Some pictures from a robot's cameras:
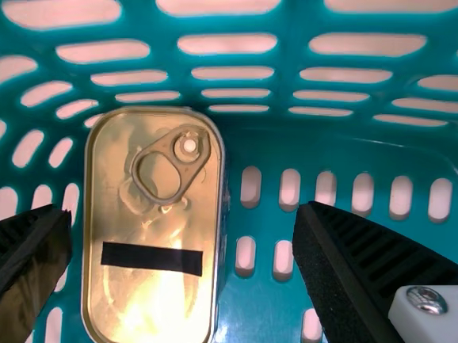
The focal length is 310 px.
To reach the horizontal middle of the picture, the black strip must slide right.
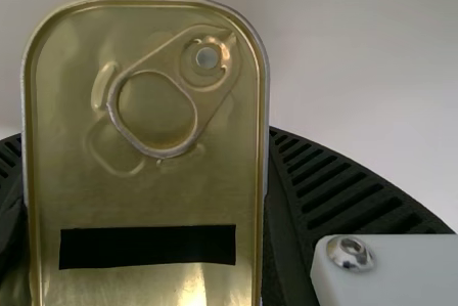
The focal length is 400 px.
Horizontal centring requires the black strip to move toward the right.
